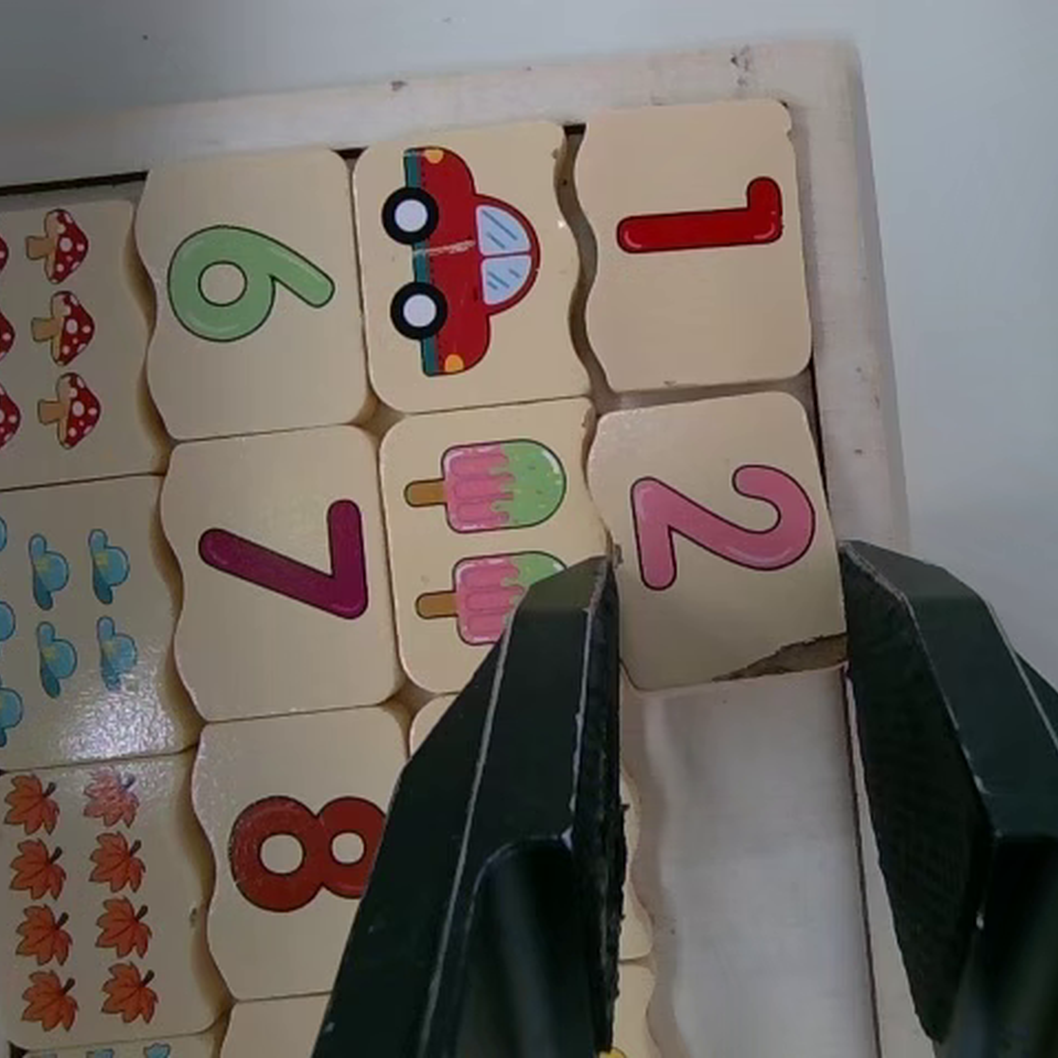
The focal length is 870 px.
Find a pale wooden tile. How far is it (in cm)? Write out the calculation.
Position in the image: (247, 243)
Edge pixels: (236, 155), (264, 431)
Size in pixels = √((264 − 236)² + (431 − 155)²) = 277 px
Physical size ≈ 3.7 cm
Depth = focal length × physical size / size in pixels = 870 × 3.7 / 277 = 11.6 cm
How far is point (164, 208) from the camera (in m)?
0.112
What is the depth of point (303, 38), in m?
0.116
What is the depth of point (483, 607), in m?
0.111
